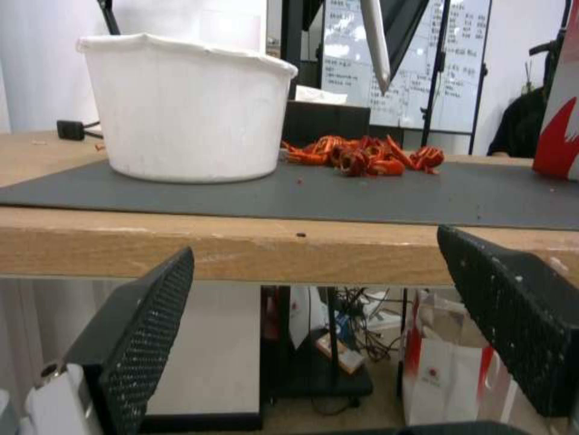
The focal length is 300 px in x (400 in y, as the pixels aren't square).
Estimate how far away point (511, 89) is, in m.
2.703
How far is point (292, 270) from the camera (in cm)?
17.9
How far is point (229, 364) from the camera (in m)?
0.953
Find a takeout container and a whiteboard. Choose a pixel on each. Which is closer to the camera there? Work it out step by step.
Takeout container: pixel (192, 112), depth ≈ 25.0 cm
Whiteboard: pixel (347, 64), depth ≈ 242.3 cm
Comparison: 25.0 < 242.3
Closer to the camera: takeout container
